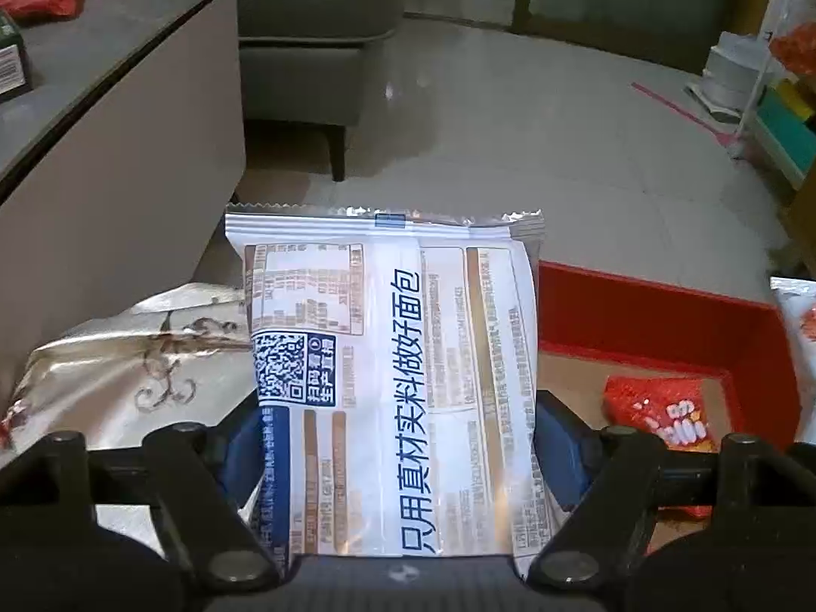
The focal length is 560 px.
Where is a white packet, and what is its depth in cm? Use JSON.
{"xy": [391, 328], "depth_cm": 14.0}
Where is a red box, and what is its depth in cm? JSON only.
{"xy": [588, 314], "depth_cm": 33.9}
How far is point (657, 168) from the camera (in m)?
1.078
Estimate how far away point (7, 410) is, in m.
0.246
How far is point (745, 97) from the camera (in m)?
1.276
